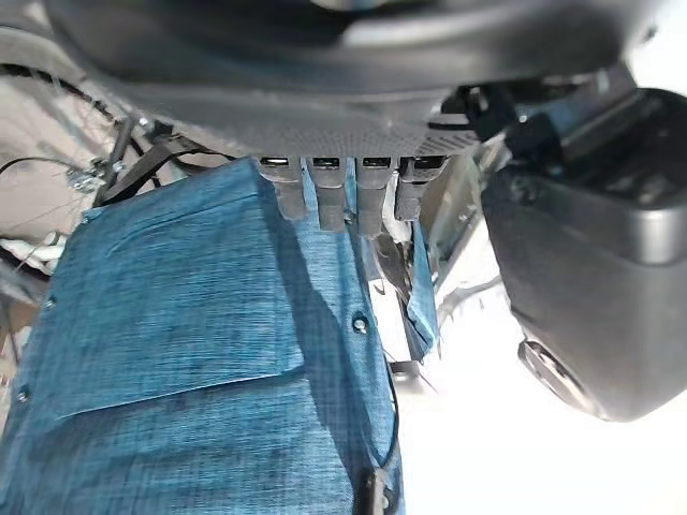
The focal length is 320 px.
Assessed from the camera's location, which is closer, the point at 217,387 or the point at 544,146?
the point at 544,146

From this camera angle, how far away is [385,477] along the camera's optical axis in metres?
0.254

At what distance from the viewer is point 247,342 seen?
320 mm

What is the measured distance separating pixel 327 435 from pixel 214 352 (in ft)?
0.460

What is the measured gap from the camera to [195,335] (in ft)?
1.113

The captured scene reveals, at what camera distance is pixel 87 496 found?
0.286 metres

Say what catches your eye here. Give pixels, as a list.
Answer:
- blue cloth (194, 353)

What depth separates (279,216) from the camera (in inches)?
15.88

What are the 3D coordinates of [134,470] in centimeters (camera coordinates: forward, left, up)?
(28.3, 19.6, -17.5)

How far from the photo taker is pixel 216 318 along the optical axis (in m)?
0.344

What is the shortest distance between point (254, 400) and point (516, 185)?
0.943 feet

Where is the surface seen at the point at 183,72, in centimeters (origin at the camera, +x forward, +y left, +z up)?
(4.9, 2.6, 3.0)

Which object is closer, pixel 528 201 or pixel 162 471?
pixel 528 201

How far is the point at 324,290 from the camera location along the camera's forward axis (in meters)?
0.338

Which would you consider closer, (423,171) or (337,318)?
(423,171)

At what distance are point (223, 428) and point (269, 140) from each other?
0.287 m

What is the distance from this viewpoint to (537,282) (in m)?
0.073

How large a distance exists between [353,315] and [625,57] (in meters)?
0.288
